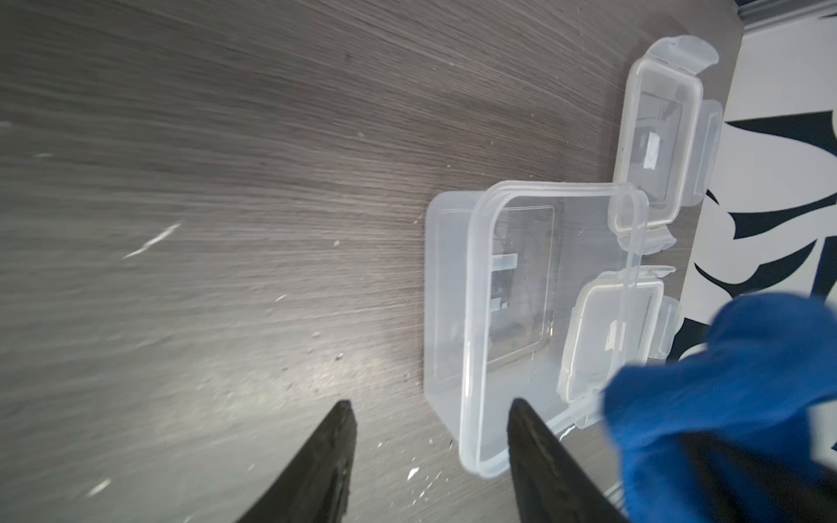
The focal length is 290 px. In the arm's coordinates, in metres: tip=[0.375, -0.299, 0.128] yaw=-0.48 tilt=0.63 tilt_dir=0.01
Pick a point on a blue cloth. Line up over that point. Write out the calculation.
Blue cloth: at (742, 391)
Spot straight below the gripper: (332, 309)
Error right in the image ≈ 0.117 m
Error up in the image ≈ -0.007 m
Image right, in the arm's axes = (cos(yaw), sin(yaw)) = (cos(-0.48), sin(-0.48)) = (0.887, -0.462)
Image up, in the arm's axes = (-sin(yaw), cos(yaw)) = (0.462, 0.887)
Move = error right × image right + error up × image up = 0.117 × (0.887, -0.462) + (-0.007) × (0.462, 0.887) = (0.101, -0.060) m
Goal = tip + move = (0.375, -0.299) + (0.101, -0.060) = (0.476, -0.359) m
Length of the move = √(0.101² + (-0.060)²) = 0.117 m
Lined up before moving (within 0.02 m)? 0.117 ≥ 0.02, so no
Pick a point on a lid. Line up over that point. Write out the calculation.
Lid: at (664, 89)
Spot straight below the gripper: (332, 309)
Error right in the image ≈ 0.393 m
Error up in the image ≈ 0.179 m
Image right, in the arm's axes = (cos(yaw), sin(yaw)) = (cos(-0.48), sin(-0.48)) = (0.887, -0.462)
Image up, in the arm's axes = (-sin(yaw), cos(yaw)) = (0.462, 0.887)
Move = error right × image right + error up × image up = 0.393 × (0.887, -0.462) + 0.179 × (0.462, 0.887) = (0.431, -0.023) m
Goal = tip + move = (0.375, -0.299) + (0.431, -0.023) = (0.806, -0.322) m
Length of the move = √(0.431² + (-0.023)²) = 0.432 m
Lined up before moving (within 0.02 m)? 0.432 ≥ 0.02, so no
